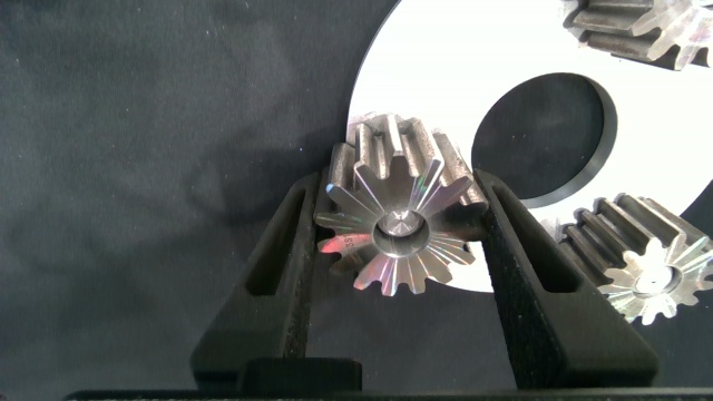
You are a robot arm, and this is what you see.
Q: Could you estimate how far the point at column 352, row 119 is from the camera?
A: 119 mm
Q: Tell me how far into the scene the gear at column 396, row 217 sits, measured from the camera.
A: 106 mm
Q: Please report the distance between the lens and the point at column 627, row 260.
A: 119 mm
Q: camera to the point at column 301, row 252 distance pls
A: 87 mm
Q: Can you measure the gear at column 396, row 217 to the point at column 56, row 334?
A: 181 mm
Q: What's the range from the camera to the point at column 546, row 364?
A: 69 mm
